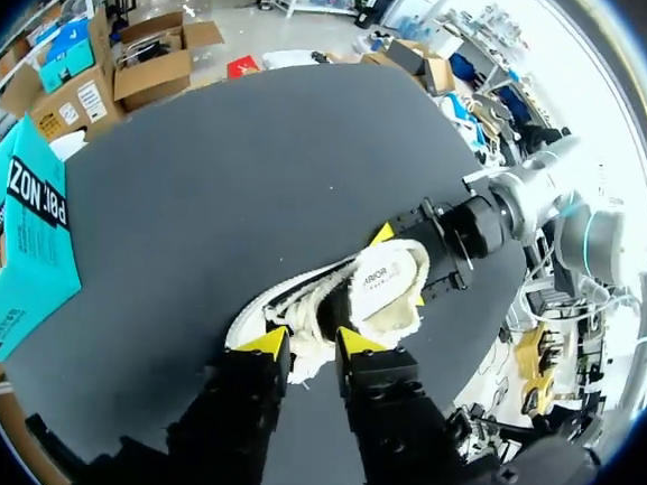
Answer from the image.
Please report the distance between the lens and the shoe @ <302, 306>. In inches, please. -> 7.8
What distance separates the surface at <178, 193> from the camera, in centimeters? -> 25.6
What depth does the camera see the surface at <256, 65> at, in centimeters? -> 105.7
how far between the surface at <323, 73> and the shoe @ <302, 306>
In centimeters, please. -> 45.9
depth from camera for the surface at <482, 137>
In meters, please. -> 0.868
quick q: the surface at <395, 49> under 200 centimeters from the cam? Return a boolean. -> true
